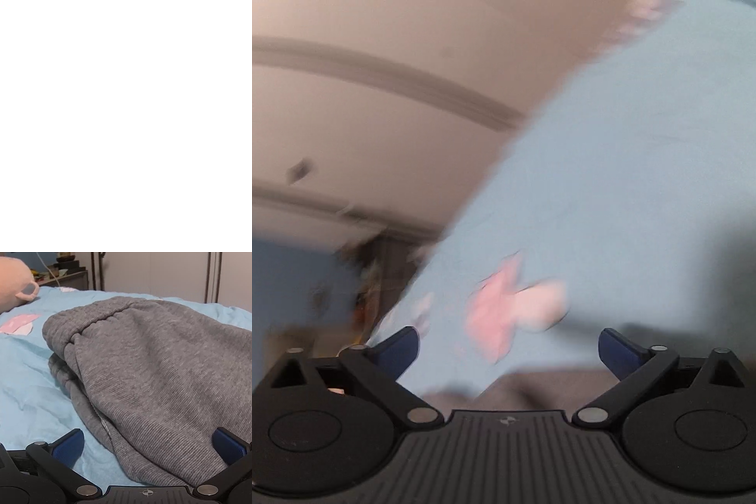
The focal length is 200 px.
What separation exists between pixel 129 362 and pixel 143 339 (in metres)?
0.04

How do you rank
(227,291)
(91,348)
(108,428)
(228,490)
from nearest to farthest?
(228,490) → (108,428) → (91,348) → (227,291)

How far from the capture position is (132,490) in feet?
0.20

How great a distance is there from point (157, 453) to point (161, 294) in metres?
1.30

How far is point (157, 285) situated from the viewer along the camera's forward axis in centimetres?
123.7

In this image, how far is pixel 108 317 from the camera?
0.727 ft

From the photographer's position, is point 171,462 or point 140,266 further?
point 140,266

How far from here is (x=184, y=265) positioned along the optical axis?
107.7 cm

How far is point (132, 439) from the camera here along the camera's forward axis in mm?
127

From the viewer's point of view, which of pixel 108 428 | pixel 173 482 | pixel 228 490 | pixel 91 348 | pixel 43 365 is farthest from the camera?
pixel 43 365

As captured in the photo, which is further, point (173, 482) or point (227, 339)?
point (227, 339)

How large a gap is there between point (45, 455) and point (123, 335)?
0.492 feet

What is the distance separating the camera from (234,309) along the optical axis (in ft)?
1.36

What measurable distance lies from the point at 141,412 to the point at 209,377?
0.228ft

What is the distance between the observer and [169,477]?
0.11 meters

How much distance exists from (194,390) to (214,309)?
0.34 metres

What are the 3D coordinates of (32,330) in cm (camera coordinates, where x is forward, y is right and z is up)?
(35.2, -17.7, 8.8)

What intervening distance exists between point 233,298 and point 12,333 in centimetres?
115.1

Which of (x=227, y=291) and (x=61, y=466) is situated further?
(x=227, y=291)

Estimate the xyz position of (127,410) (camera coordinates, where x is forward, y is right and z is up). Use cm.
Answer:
(13.5, 0.1, -2.1)

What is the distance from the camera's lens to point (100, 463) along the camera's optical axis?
5.16 inches

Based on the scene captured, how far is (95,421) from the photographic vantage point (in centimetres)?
15.9

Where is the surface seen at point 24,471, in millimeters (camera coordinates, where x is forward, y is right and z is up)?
(84, -51, -45)
